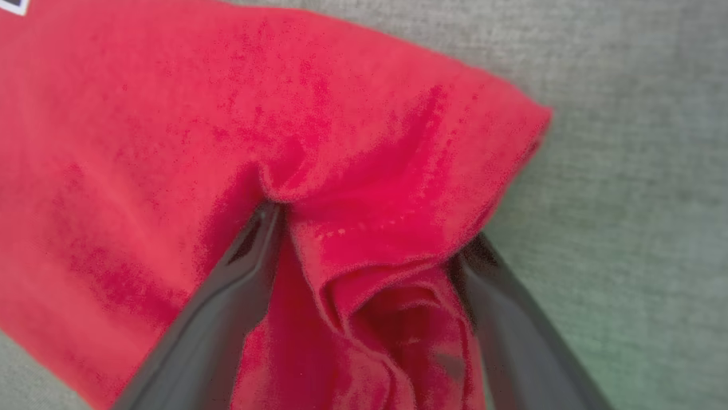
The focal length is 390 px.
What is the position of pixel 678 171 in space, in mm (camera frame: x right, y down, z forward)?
(65, -7, 81)

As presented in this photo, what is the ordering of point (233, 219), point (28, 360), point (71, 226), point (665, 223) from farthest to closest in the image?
point (28, 360)
point (71, 226)
point (233, 219)
point (665, 223)

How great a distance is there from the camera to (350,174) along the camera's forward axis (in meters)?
0.094

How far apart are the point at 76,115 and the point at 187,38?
0.047 metres

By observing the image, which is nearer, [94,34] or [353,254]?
[353,254]

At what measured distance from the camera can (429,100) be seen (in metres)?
0.086

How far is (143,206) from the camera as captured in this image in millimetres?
115

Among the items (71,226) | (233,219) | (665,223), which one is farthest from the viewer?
(71,226)

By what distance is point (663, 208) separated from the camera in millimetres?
82

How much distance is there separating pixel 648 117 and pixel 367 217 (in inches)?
2.50

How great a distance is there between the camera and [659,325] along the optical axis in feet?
0.281

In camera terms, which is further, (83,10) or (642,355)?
(83,10)

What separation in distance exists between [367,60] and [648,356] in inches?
3.62

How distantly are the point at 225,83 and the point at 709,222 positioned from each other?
116 mm

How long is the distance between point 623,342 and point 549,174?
4.1 centimetres

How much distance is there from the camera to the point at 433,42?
9.1 centimetres

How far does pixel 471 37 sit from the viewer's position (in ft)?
0.292

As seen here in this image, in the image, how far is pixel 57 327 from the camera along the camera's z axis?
0.133 metres

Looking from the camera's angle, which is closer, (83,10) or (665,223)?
(665,223)

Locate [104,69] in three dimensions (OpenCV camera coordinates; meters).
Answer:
(-0.077, -0.040, 0.111)

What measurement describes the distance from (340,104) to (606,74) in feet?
0.191

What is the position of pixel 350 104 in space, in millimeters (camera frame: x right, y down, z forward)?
(-3, -24, 92)

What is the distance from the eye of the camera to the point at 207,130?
0.345 feet
